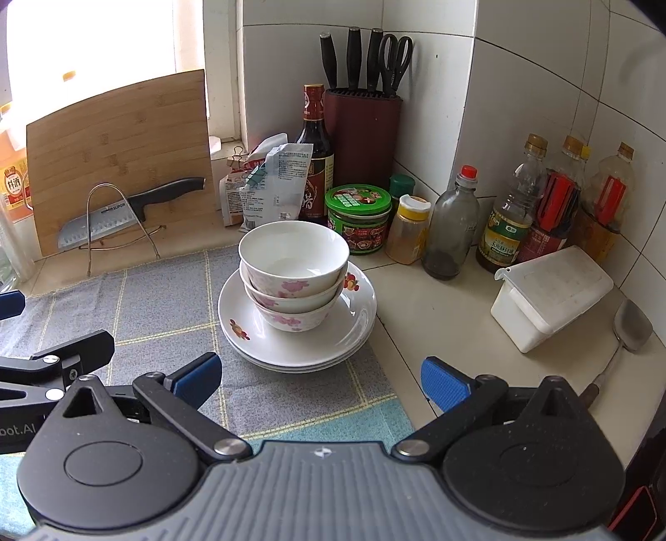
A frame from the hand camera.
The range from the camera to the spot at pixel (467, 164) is 38.2 centimetres.
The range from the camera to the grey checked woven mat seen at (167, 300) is 40.2 centimetres.
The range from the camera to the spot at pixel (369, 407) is 30.1 centimetres.
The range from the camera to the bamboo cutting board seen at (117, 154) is 38.4 centimetres.
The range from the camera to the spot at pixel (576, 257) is 38.8 centimetres.
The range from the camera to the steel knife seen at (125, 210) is 41.1 centimetres.
